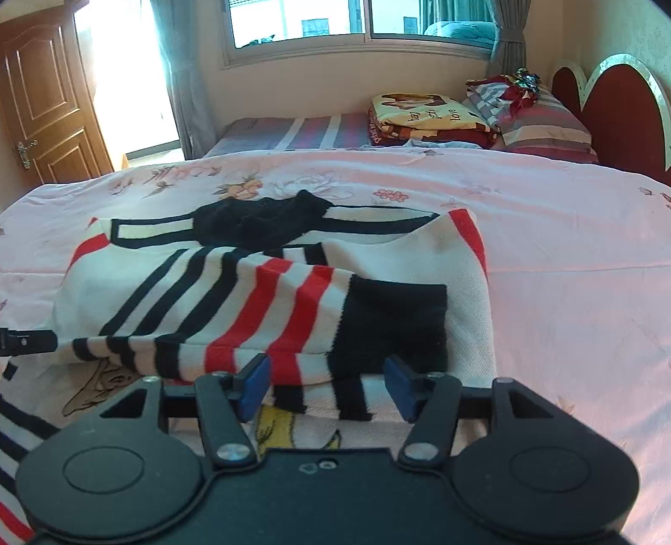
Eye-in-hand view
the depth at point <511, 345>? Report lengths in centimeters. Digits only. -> 19.5
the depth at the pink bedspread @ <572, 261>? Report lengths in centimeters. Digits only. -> 25.4
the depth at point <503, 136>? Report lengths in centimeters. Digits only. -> 104.1
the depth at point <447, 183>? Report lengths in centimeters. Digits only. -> 36.5
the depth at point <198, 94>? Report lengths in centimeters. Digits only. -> 150.7
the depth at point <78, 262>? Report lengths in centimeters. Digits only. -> 25.6
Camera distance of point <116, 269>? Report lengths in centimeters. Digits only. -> 27.1
